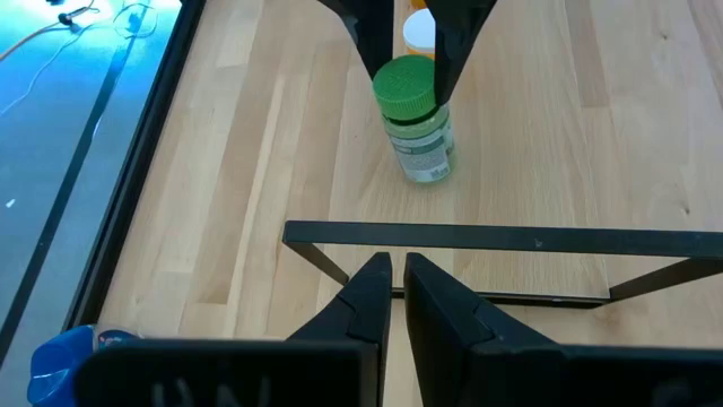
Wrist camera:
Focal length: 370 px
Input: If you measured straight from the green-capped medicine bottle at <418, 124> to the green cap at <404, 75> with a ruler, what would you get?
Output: That's roughly 1.3 inches.
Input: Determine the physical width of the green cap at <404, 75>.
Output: Roughly 1.5 inches.
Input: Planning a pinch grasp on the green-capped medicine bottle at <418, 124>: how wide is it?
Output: Probably around 1.7 inches.
